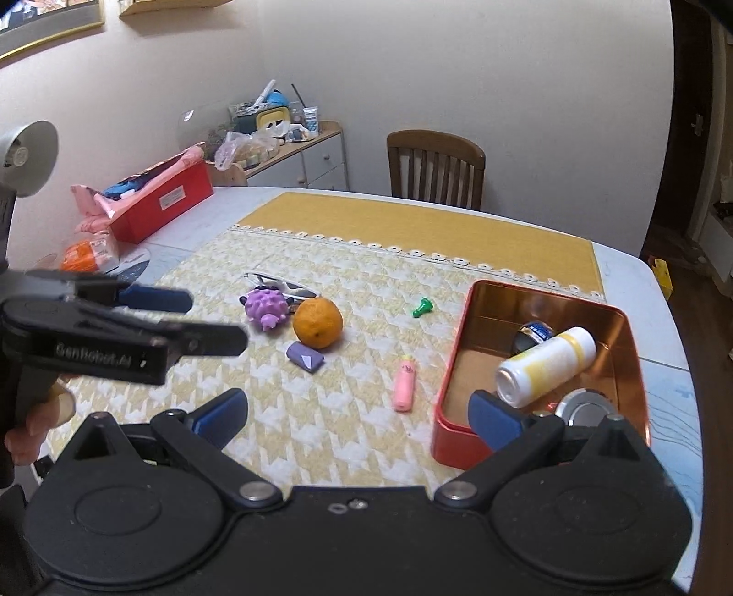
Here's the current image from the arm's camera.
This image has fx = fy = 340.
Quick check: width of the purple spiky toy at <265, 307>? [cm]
Close to 4.8 cm.
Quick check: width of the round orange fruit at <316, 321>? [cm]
Close to 5.2 cm.
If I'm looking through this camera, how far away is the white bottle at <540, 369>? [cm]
About 26.4 cm from the camera.
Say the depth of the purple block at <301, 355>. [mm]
The camera is 356 mm from the purple block at <301, 355>.
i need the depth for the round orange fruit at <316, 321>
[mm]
About 352 mm.
